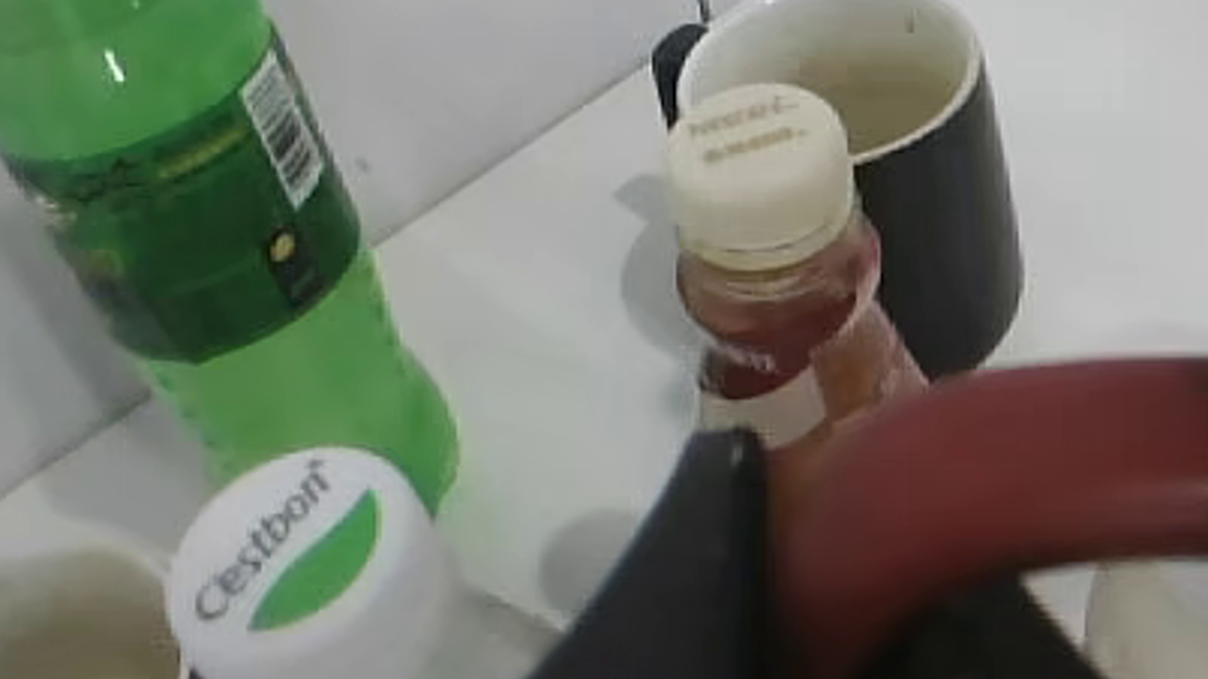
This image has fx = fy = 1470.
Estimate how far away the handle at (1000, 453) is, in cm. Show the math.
Actual size ≈ 1.2 cm
Edge pixels: (974, 377), (1040, 570)
Apparent size = sqrt((1040 - 974)^2 + (570 - 377)^2) = 204 px
Depth = focal length * actual size / apparent size = 1470 * 1.2 / 204 = 8.6 cm
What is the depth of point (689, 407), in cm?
41.5
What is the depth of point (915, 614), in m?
0.09
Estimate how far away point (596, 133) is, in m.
0.52
